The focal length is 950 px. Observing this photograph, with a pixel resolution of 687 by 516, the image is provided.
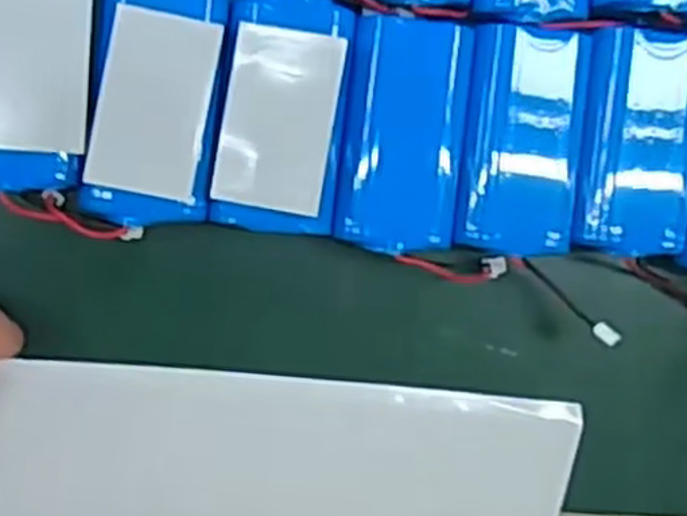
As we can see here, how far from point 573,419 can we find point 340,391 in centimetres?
7.2

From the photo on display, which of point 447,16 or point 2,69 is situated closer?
point 2,69

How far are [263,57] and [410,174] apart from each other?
0.057m

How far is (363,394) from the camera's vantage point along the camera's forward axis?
31.4cm

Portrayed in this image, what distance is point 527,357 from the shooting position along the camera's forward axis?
31.6 cm

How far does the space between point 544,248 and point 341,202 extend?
0.065m

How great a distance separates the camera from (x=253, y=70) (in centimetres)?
26.3

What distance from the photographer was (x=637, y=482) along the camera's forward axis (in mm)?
331

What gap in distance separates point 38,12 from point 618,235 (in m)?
0.183

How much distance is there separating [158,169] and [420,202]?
0.260ft

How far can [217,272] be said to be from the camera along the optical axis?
0.290 meters

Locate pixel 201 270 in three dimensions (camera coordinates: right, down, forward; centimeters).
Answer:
(-4.4, 0.4, 28.8)

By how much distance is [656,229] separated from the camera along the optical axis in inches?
12.02

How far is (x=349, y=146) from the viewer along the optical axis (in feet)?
0.921

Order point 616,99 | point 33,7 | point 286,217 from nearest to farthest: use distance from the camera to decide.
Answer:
point 33,7 → point 286,217 → point 616,99

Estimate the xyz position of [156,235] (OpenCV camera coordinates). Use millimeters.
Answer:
(-56, -7, 282)

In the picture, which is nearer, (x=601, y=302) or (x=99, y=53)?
(x=99, y=53)

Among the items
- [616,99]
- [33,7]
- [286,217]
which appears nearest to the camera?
[33,7]

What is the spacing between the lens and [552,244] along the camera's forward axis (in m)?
0.300

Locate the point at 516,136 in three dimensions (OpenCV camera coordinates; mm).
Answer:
(51, -37, 295)

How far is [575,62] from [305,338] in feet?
0.385

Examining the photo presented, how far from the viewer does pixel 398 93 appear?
283 mm

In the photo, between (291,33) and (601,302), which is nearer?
(291,33)
